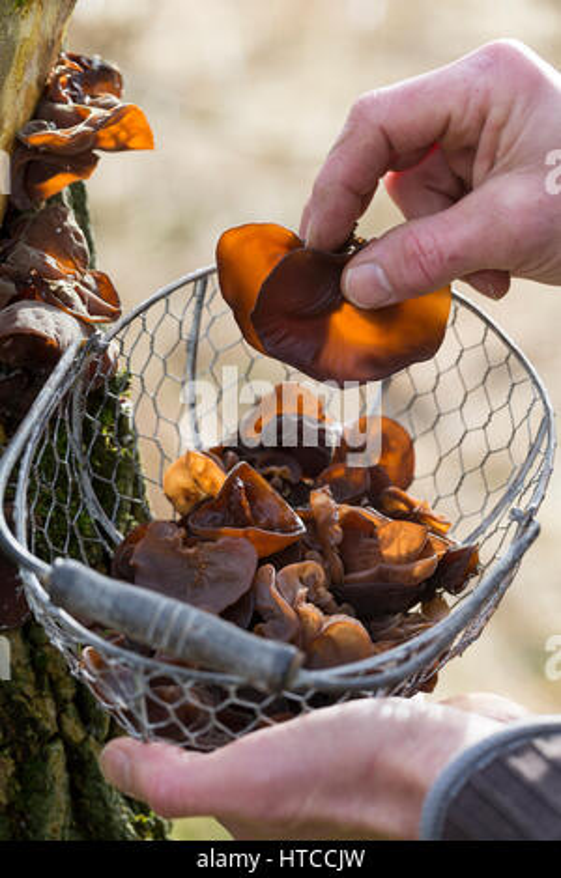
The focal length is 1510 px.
[INFO] the basket handle depth estimate: 0.493 metres
[INFO] point (345, 527) z distance from camera: 0.647 metres
[INFO] the brown mushroom at (318, 309) → the basket handle at (172, 626) length: 0.209 metres
[INFO] the brown mushroom at (318, 309) camera range: 0.657 metres
[INFO] spatial distance point (51, 141) to point (440, 561): 0.245 metres
[INFO] point (51, 141) distance to camera: 0.648 metres
[INFO] range to point (440, 561): 0.645 metres
